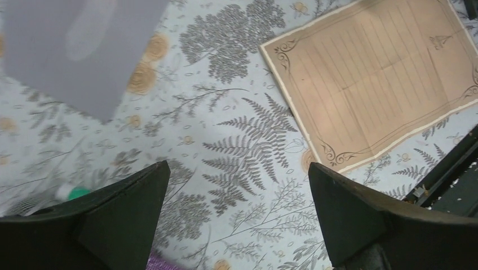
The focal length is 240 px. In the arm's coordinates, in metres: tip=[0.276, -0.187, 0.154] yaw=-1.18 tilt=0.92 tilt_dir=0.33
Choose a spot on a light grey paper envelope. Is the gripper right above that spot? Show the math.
Light grey paper envelope: pixel (75, 42)
Spot straight below the gripper: (229, 158)
Error right in the picture ~ -0.179 m
Error up in the picture ~ 0.133 m
Picture right, in the arm's axes = (cos(yaw), sin(yaw)) = (cos(-1.18), sin(-1.18)) = (0.381, -0.925)
Picture up, in the arm's axes = (-sin(yaw), cos(yaw)) = (0.925, 0.381)
Move = error right * picture right + error up * picture up = -0.179 * (0.381, -0.925) + 0.133 * (0.925, 0.381) = (0.055, 0.216) m
Goal = tip + move = (0.276, -0.187) + (0.055, 0.216) = (0.331, 0.029) m
Distance to move = sqrt(0.055**2 + 0.216**2) = 0.223 m
Lined up (within 0.02 m)? 0.223 >= 0.02, so no
